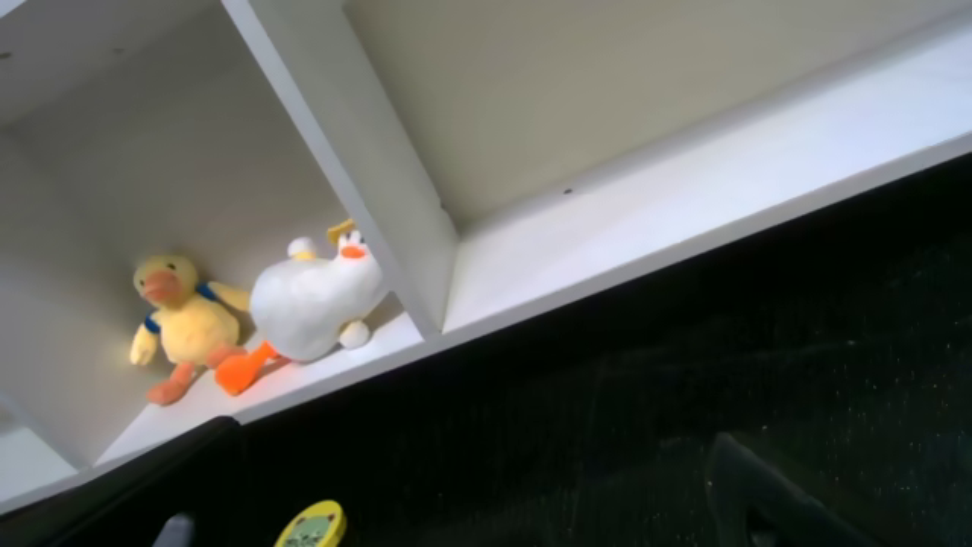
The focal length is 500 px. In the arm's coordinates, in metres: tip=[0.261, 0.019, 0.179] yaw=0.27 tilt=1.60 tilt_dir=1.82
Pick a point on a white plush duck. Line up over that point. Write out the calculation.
White plush duck: pixel (312, 304)
Going straight down, the gripper lands: below the picture
Error right in the picture ≈ -0.154 m
Error up in the picture ≈ 0.224 m
Picture right, in the arm's axes = (cos(yaw), sin(yaw)) = (cos(0.27), sin(0.27)) = (0.964, 0.267)
Picture up, in the arm's axes = (-sin(yaw), cos(yaw)) = (-0.267, 0.964)
Move = error right · picture right + error up · picture up = -0.154 · (0.964, 0.267) + 0.224 · (-0.267, 0.964) = (-0.208, 0.175) m
New position = tip + move = (0.261, 0.019) + (-0.208, 0.175) = (0.053, 0.194) m
Distance to move = √((-0.208)² + 0.175²) = 0.272 m
Lined up already (within 0.02 m)? 0.272 ≥ 0.02, so no
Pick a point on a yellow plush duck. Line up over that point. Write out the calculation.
Yellow plush duck: pixel (179, 328)
Going straight down, the gripper lands: below the picture
Error right in the picture ≈ -0.320 m
Error up in the picture ≈ 0.294 m
Picture right, in the arm's axes = (cos(yaw), sin(yaw)) = (cos(0.27), sin(0.27)) = (0.964, 0.267)
Picture up, in the arm's axes = (-sin(yaw), cos(yaw)) = (-0.267, 0.964)
Move = error right · picture right + error up · picture up = -0.320 · (0.964, 0.267) + 0.294 · (-0.267, 0.964) = (-0.387, 0.198) m
New position = tip + move = (0.261, 0.019) + (-0.387, 0.198) = (-0.126, 0.217) m
Distance to move = √((-0.387)² + 0.198²) = 0.435 m
Lined up already (within 0.02 m)? 0.435 ≥ 0.02, so no
